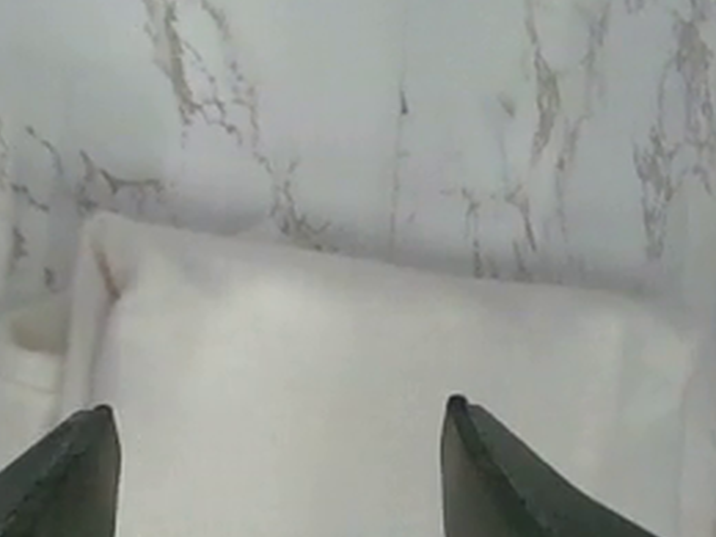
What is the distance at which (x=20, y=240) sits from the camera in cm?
22.0

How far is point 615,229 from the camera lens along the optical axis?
0.394 m

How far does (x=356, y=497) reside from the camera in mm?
308

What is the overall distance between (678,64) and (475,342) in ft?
0.489

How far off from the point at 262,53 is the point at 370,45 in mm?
39

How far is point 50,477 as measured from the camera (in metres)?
0.110

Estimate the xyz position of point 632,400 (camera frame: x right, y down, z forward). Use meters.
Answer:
(0.103, 0.050, 0.416)

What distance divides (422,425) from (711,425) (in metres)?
0.202

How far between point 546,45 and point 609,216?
7.3 centimetres

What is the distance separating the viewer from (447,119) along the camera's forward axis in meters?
0.317

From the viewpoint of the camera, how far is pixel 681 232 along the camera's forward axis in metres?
0.432

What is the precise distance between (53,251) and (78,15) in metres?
0.050

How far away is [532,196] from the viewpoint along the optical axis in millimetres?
354

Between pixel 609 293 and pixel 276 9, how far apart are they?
0.186m

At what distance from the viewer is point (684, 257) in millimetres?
436

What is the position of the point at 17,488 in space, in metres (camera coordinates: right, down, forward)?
(-0.034, 0.022, 0.107)

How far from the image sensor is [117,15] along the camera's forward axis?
0.230 metres

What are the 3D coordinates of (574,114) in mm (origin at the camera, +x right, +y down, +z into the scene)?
(71, -51, 366)
